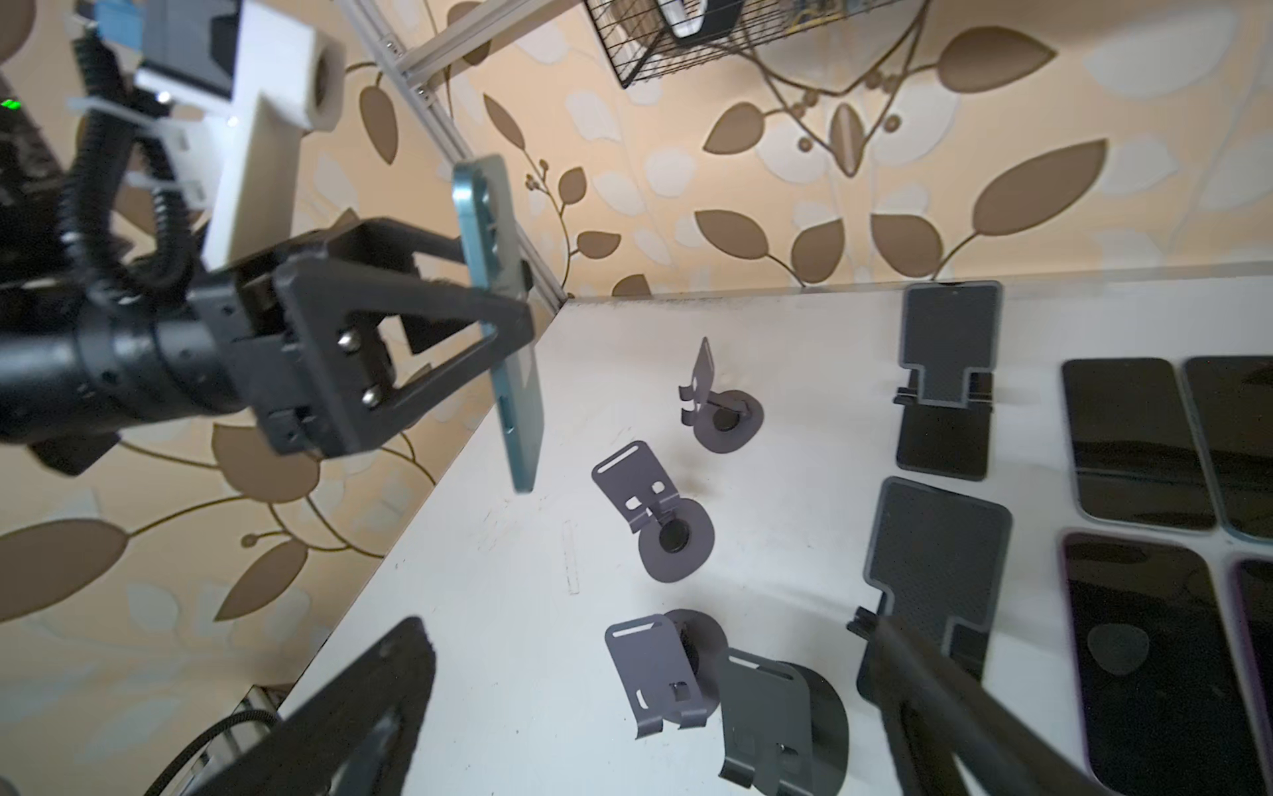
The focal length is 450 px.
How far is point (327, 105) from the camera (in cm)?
16.7
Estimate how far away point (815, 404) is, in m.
0.504
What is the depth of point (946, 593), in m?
0.263
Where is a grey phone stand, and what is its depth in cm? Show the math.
Pixel: (665, 648)
Edge pixels: (660, 614), (686, 727)
Span in pixels = √((686 - 660)² + (727 - 614)²) = 116 px
True span ≈ 8.3 cm
Distance = focal length · true span / span in pixels = 450 · 8.3 / 116 = 32.2 cm
